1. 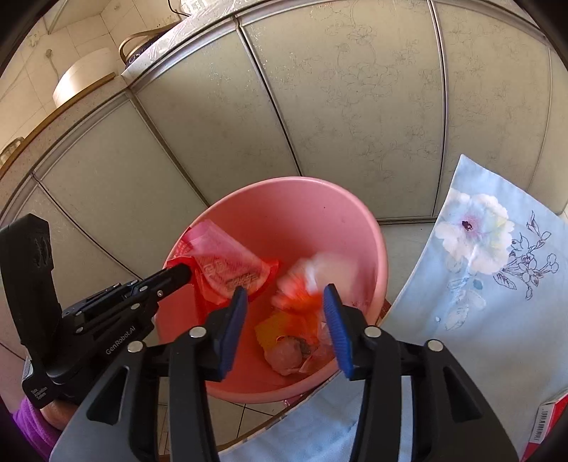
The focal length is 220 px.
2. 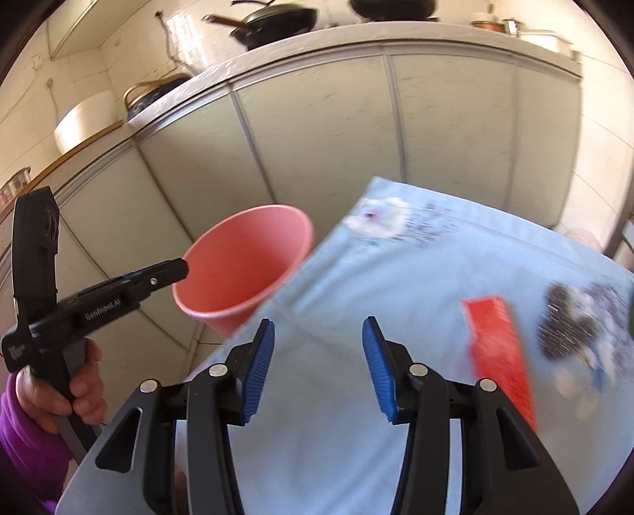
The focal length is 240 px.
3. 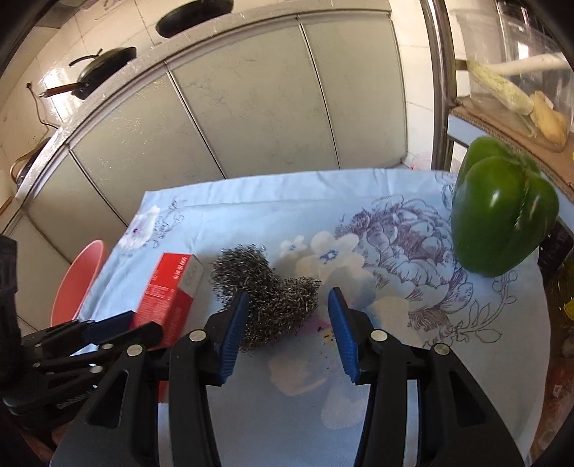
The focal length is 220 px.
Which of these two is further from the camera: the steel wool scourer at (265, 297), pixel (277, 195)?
Pixel (277, 195).

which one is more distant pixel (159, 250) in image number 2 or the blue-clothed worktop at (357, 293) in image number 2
Pixel (159, 250) in image number 2.

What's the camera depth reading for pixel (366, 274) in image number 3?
14.9 cm.

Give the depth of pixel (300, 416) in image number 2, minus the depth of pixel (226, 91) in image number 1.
-25.2 cm.

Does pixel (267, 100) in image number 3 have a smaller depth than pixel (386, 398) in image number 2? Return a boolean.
False

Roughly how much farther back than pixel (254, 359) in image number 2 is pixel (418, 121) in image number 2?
43.6 cm.

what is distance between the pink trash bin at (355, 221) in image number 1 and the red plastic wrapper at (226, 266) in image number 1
12.0 cm.

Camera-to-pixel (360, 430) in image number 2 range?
15.1 cm.

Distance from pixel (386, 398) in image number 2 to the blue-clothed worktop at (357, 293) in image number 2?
17.3 cm.

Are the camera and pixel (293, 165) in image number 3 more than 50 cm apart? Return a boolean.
True

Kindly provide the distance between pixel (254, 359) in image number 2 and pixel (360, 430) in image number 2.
12.4 cm.

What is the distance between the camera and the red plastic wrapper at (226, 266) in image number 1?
18.5 cm.

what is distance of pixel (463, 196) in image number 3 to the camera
10.4 cm.

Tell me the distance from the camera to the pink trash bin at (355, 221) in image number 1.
19.0 cm.

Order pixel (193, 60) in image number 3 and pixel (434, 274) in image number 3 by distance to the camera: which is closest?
Pixel (434, 274) in image number 3.

